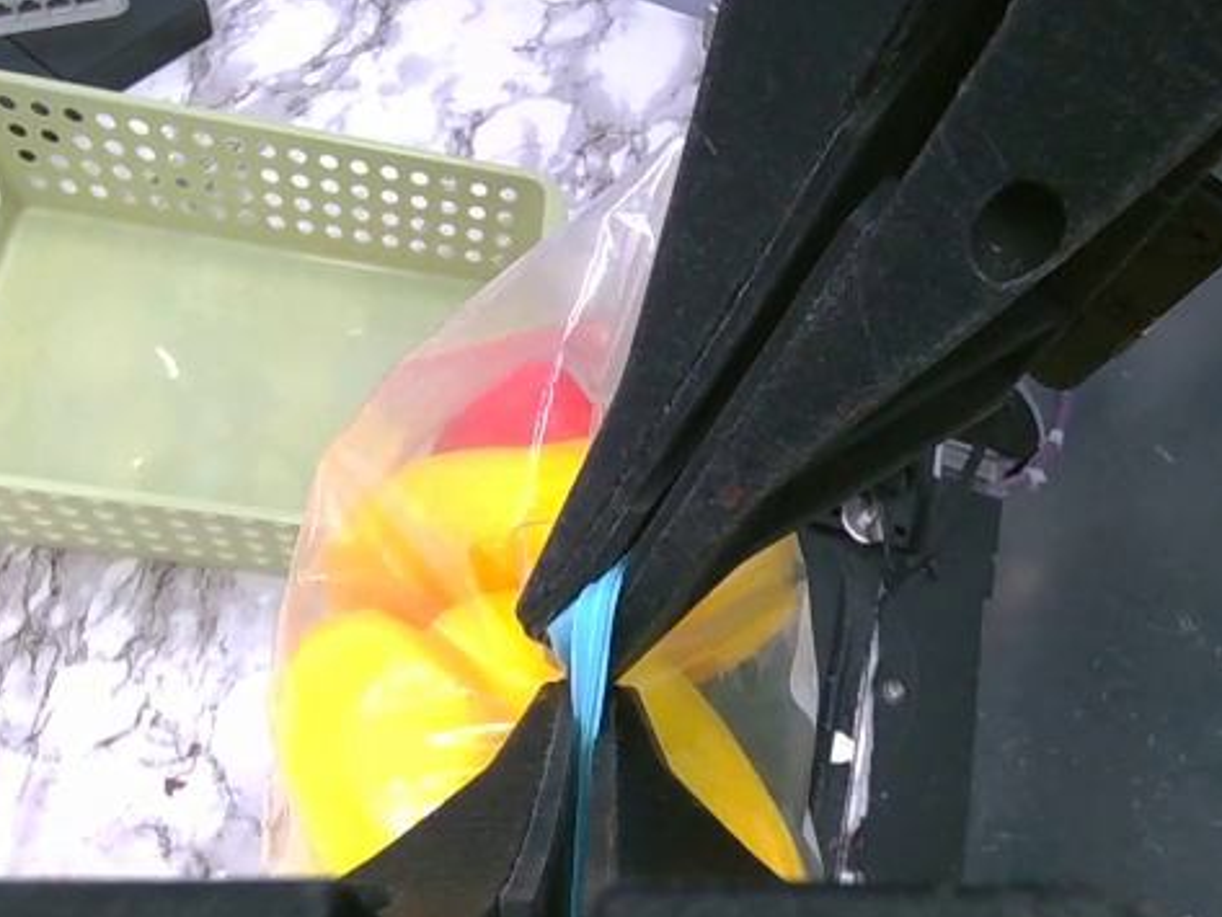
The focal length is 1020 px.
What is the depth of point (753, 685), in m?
0.193
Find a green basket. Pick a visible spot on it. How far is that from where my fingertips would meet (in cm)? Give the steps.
Where the fingertips would meet: pixel (592, 709), depth ≈ 14.9 cm
Green basket: pixel (161, 295), depth ≈ 52.8 cm
Forward = object depth - fingertip depth = 52.8 - 14.9 = 37.9 cm
Right of the fingertips ≈ -24.4 cm
Down from the fingertips ≈ -16.9 cm
Total distance = √(forward² + right² + down²) = √(37.9² + (-24.4)² + (-16.9)²) = 48.1 cm
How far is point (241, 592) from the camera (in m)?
0.477
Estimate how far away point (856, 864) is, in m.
0.487
